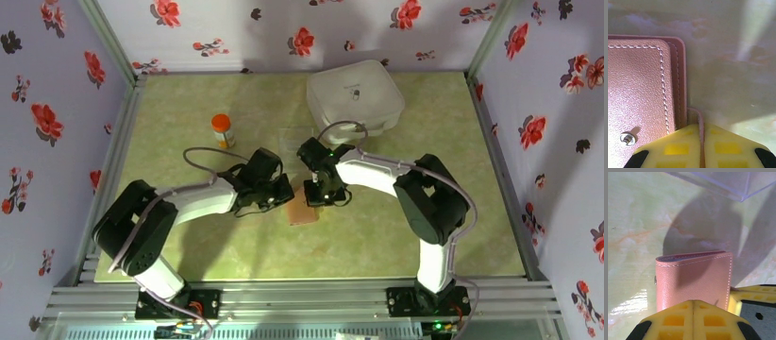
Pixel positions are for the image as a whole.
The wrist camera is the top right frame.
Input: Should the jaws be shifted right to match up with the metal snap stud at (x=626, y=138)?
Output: No.
